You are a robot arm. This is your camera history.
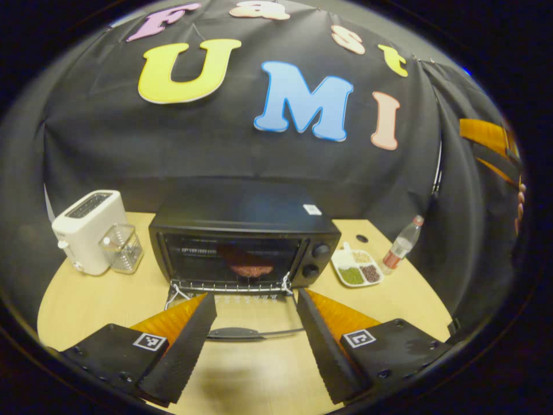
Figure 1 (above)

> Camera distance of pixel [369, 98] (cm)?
~56.1 centimeters
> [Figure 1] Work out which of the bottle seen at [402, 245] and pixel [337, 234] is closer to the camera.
pixel [337, 234]
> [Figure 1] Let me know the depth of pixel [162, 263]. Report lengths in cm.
~29.9 centimeters
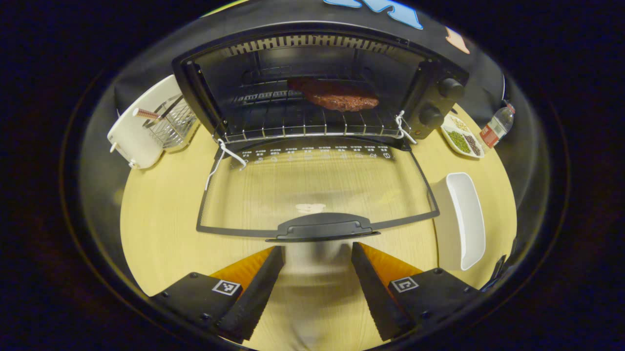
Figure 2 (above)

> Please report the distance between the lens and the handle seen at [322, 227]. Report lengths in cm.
~16.5 centimeters
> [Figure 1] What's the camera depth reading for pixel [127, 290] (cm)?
~28.5 centimeters
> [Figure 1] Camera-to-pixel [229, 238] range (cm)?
~28.5 centimeters
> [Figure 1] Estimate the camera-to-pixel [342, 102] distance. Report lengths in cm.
~55.0 centimeters
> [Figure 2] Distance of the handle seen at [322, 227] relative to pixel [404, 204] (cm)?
~11.5 centimeters
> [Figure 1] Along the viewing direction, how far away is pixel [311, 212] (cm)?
~37.9 centimeters
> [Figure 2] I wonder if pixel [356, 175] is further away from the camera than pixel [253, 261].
yes
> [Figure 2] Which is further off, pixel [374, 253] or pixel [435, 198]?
pixel [435, 198]
